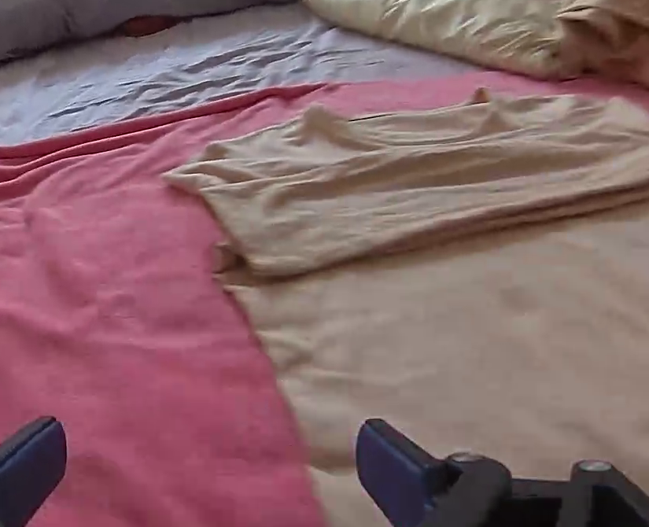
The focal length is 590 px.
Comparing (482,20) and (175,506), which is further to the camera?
(482,20)

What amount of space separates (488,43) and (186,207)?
45.7cm

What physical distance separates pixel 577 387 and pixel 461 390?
5.1 centimetres

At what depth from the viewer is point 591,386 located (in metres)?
0.224

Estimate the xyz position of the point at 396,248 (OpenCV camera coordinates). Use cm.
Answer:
(4.0, -0.8, 32.3)

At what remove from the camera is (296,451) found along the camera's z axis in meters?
0.211

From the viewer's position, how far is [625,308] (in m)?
0.265

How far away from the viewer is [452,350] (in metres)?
0.252

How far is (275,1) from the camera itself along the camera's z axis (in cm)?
103.8

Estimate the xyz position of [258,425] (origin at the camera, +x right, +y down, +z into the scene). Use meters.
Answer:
(-0.025, 0.063, 0.224)

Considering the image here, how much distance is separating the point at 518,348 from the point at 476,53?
518 mm

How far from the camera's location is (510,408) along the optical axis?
220 mm

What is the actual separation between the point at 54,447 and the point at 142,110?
0.535m

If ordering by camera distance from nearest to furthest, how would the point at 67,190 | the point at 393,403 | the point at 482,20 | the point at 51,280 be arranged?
the point at 393,403 < the point at 51,280 < the point at 67,190 < the point at 482,20

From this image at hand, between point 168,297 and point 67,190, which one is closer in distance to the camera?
point 168,297

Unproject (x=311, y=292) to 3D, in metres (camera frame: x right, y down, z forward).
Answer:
(-0.007, 0.014, 0.295)

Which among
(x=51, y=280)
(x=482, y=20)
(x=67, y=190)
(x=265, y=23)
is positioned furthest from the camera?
(x=265, y=23)

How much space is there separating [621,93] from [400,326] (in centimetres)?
48.8

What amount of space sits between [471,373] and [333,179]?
0.600ft

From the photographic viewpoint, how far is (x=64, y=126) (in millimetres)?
606

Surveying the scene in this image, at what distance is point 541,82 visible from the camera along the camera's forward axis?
61.3 cm

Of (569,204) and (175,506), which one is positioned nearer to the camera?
(175,506)

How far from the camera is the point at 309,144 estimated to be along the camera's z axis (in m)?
0.468
